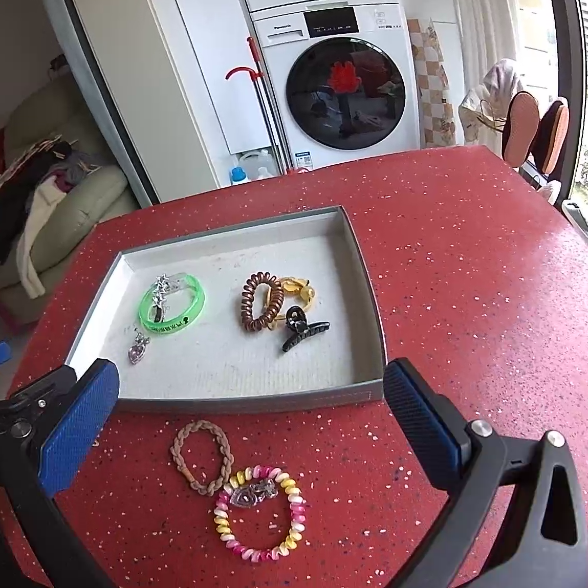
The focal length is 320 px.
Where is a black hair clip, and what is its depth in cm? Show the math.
Position in the image: (297, 319)
Edge pixels: (290, 307), (306, 337)
Size in the image = sqrt((306 - 290)^2 + (337 - 307)^2) = 34 px
Actual size ≈ 2.9 cm
Depth = focal length * actual size / size in the image = 320 * 2.9 / 34 = 27.3 cm
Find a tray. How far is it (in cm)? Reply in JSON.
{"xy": [208, 367], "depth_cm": 26.6}
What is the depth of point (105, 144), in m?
1.216
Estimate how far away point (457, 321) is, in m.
0.227
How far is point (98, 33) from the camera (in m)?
0.737
